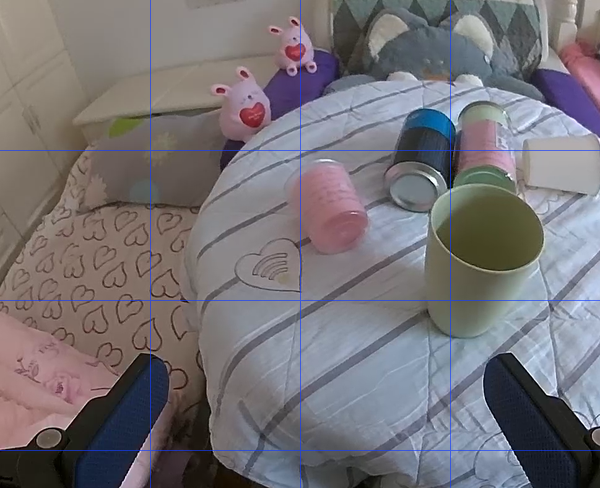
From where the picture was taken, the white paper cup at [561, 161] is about 32.6 centimetres away.
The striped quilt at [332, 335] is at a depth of 29.6 centimetres.
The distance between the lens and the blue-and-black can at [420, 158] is 34.0 centimetres.
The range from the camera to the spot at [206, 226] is 41.2 centimetres.
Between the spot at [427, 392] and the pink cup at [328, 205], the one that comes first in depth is the spot at [427, 392].
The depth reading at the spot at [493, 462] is 21.5 centimetres.
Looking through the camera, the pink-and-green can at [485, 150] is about 33.1 centimetres away.
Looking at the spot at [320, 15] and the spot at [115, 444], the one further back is the spot at [320, 15].
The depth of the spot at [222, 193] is 44.4 centimetres.
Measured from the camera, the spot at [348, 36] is 105.9 centimetres away.
